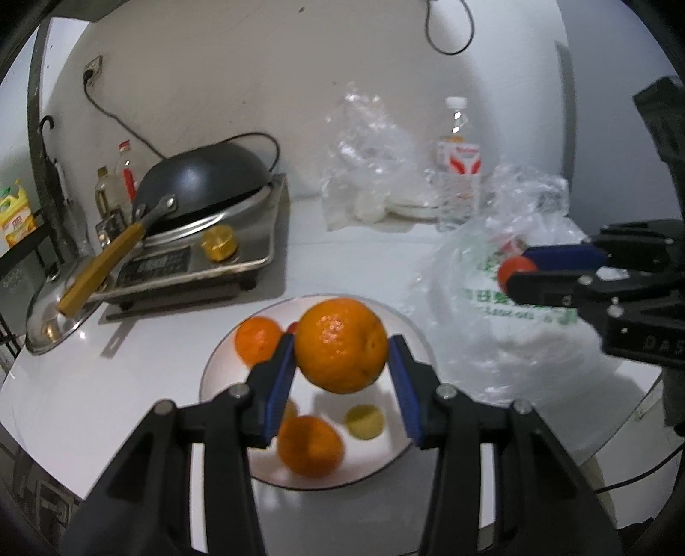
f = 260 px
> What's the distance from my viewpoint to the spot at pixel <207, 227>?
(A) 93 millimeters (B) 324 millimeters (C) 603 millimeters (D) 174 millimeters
B
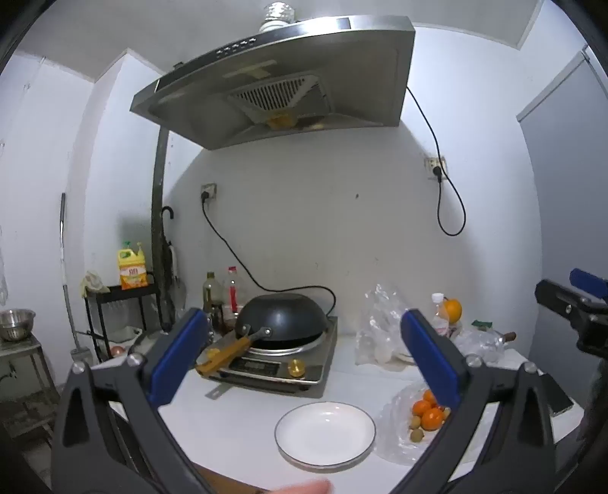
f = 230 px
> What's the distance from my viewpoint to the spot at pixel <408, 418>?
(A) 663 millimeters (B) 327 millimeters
B
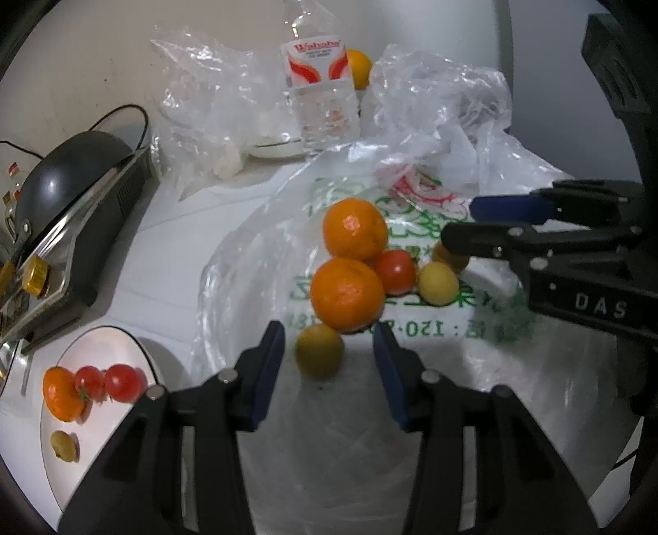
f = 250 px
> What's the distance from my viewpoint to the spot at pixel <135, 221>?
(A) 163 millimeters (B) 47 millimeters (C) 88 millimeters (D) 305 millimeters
D
